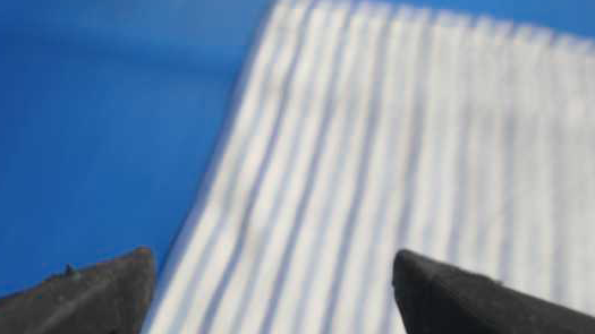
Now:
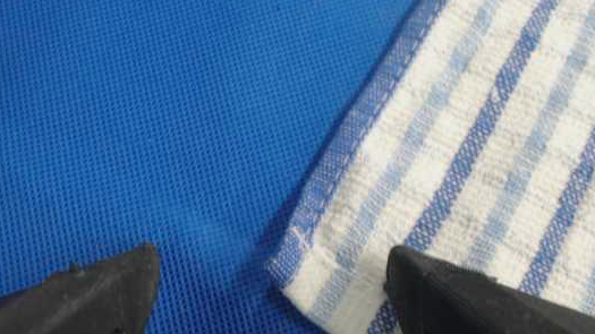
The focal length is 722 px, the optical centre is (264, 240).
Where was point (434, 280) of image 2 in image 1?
on the gripper
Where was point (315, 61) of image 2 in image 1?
out of view
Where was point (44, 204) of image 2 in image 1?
out of view
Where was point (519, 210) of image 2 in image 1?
out of view
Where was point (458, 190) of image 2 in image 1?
out of view
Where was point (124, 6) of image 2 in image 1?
out of view
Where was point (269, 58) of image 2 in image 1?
out of view
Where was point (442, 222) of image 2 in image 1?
out of view
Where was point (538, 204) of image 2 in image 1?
out of view
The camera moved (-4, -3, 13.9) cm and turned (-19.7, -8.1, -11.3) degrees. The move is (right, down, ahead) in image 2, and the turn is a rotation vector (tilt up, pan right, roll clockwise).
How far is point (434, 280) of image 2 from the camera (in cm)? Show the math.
In image 1: it moves with the camera, so can't triangulate
Estimated depth ≈ 13.3 cm
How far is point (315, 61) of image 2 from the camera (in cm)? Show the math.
In image 1: out of view, so can't triangulate
Estimated depth ≈ 18.1 cm
